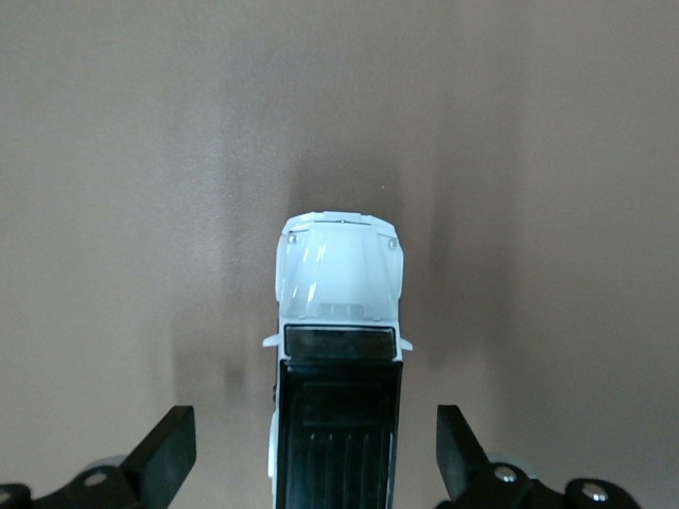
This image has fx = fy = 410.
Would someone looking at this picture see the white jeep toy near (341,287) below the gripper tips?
no

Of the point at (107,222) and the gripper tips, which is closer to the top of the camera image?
the point at (107,222)

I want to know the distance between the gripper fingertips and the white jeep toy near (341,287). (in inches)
2.2 in

